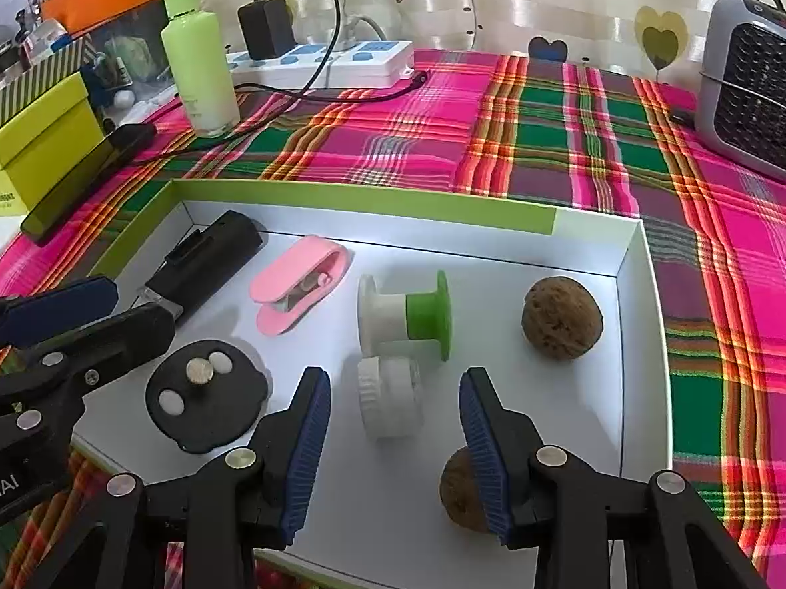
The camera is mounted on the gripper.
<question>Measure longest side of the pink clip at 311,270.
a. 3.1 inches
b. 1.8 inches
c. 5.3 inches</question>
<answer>b</answer>
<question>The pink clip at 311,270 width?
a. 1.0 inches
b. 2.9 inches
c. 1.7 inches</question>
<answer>a</answer>
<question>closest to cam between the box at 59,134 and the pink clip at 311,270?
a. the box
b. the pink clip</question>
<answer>b</answer>
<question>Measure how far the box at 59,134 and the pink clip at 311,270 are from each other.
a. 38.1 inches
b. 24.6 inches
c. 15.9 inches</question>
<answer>c</answer>
